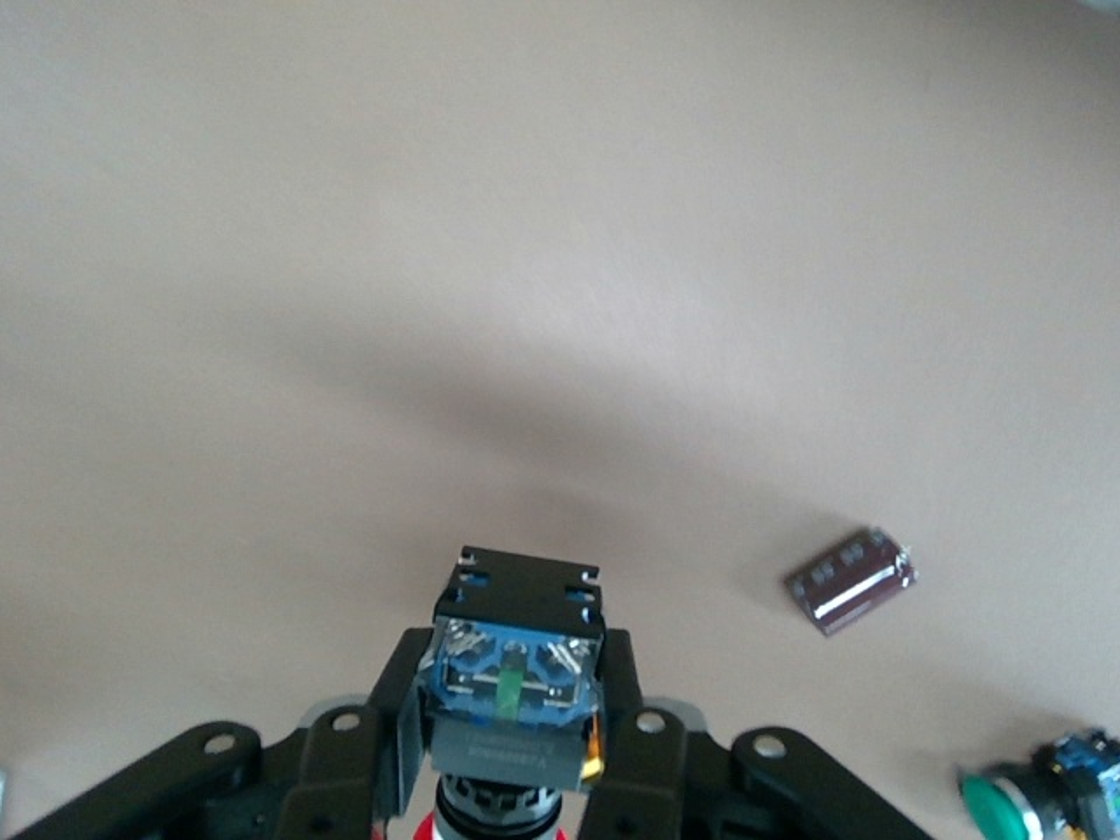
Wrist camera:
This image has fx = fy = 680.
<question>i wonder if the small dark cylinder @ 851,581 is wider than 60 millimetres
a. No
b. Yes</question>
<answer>a</answer>
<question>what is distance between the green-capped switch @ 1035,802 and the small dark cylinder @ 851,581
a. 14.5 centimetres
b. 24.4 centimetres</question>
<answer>a</answer>
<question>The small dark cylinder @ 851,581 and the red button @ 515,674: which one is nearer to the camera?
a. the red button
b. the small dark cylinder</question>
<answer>a</answer>
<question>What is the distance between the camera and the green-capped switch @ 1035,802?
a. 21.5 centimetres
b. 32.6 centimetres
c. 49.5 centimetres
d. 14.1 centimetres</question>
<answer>b</answer>
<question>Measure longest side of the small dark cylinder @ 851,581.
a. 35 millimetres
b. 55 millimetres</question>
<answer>b</answer>
